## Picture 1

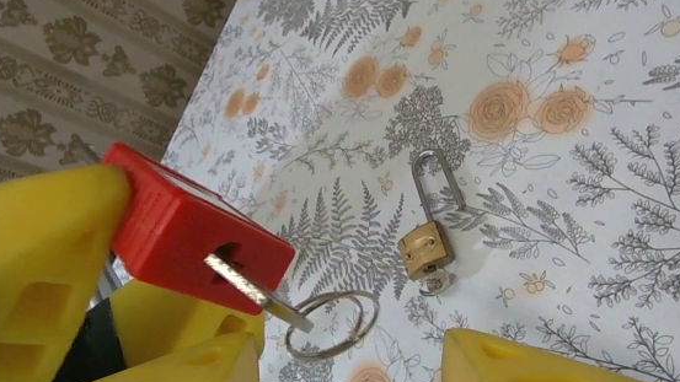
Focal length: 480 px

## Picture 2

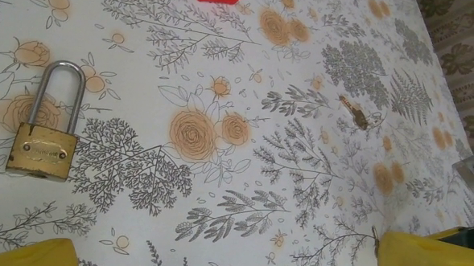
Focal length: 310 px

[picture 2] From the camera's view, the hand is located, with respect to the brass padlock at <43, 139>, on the right.
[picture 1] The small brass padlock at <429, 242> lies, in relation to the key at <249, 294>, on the right side of it in the image.
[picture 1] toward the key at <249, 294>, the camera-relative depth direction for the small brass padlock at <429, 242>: closer
